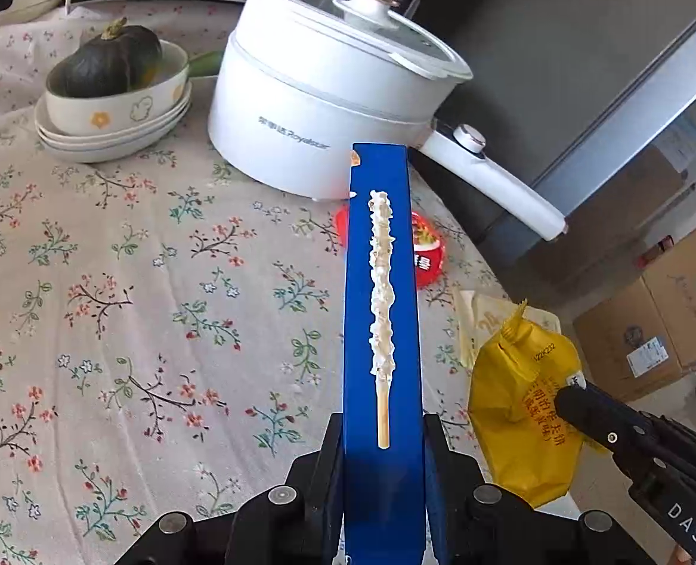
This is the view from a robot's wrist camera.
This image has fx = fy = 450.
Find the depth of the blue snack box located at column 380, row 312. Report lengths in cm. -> Looks like 10.8 cm.
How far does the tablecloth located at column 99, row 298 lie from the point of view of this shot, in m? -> It's about 0.227 m away.
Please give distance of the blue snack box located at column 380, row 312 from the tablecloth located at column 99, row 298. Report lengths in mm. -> It comes to 224 mm.
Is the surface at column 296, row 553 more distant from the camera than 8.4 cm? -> no
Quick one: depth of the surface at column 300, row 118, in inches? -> Roughly 11.1 in.
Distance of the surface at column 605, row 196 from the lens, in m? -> Estimated at 0.421 m.
